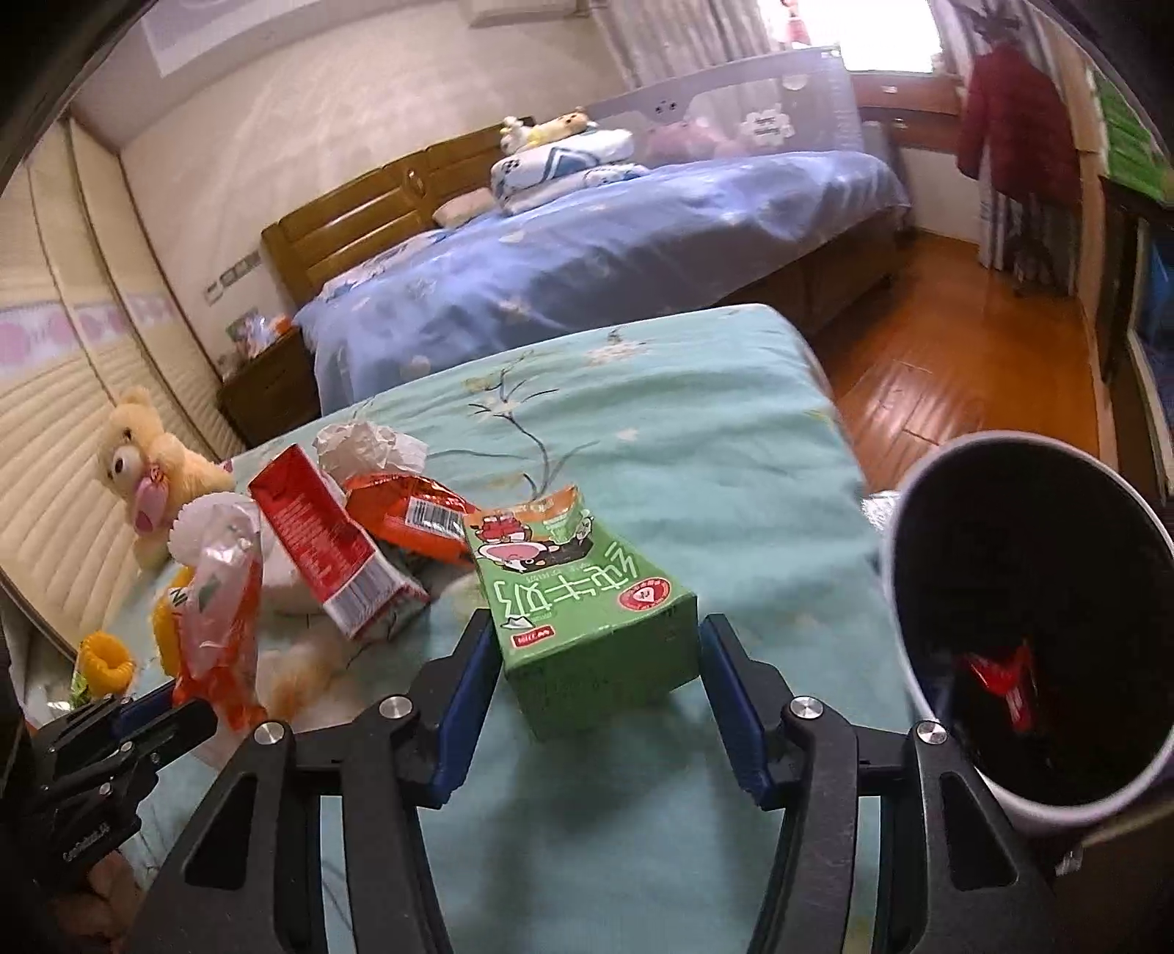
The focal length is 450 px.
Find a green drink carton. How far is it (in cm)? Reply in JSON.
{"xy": [580, 602], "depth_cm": 11.1}
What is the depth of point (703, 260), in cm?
67.4
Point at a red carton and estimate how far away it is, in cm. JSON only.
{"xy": [315, 529], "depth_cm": 16.1}
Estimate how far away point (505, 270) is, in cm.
53.8
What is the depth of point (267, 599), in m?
0.212
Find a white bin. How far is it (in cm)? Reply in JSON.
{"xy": [910, 558], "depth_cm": 18.4}
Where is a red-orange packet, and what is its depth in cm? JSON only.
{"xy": [412, 514], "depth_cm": 19.3}
